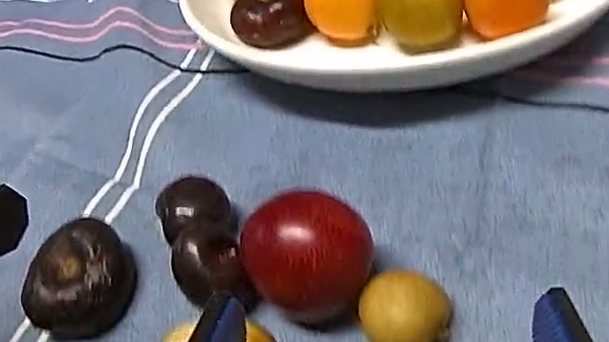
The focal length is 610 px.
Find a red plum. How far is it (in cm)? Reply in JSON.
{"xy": [305, 256], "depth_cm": 17.6}
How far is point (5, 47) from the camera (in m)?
0.378
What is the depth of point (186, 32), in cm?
34.5
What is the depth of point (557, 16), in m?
0.287
